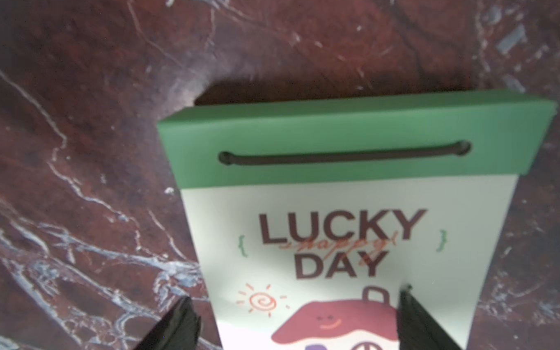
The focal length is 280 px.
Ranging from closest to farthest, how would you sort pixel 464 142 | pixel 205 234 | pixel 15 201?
pixel 464 142 → pixel 205 234 → pixel 15 201

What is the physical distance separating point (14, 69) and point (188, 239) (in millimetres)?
75

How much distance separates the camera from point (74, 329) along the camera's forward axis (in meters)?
0.148

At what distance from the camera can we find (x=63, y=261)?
12.6cm

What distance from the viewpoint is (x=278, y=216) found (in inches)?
3.20

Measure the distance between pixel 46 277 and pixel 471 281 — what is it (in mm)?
171

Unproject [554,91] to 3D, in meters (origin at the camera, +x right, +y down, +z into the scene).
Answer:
(0.077, -0.022, 0.072)

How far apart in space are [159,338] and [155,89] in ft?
0.215

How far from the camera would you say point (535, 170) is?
0.273 ft

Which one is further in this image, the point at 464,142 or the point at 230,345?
the point at 230,345

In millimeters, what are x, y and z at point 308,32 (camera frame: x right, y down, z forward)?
(8, -36, 72)

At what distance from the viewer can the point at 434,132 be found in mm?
63

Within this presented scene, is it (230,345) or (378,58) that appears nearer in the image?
(378,58)

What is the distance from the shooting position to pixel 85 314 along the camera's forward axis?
142mm

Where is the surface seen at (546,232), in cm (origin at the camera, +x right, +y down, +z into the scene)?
(9.3, 1.9, 9.4)

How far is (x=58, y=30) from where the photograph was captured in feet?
0.262

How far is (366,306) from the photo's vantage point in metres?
0.098

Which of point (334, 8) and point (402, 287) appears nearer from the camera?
point (334, 8)

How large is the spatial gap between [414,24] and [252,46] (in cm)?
4.4

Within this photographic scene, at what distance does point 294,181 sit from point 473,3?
62 mm

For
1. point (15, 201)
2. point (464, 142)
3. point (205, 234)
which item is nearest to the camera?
point (464, 142)

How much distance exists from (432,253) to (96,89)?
11.4cm

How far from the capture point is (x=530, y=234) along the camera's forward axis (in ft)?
0.310
